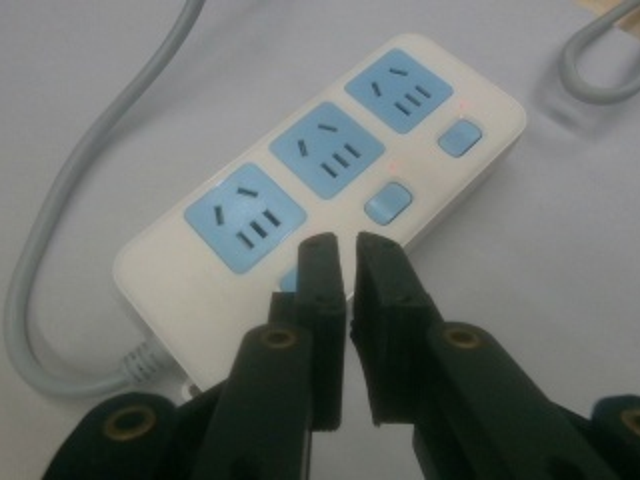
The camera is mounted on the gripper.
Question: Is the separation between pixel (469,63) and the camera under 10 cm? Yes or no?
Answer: No

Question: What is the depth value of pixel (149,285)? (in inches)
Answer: Roughly 6 in.

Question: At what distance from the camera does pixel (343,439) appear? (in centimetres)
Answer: Its depth is about 16 cm.

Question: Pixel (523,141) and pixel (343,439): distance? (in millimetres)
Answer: It comes to 158 mm.

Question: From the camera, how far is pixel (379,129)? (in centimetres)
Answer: It's roughly 18 cm from the lens.

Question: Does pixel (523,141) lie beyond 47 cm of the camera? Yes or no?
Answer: No

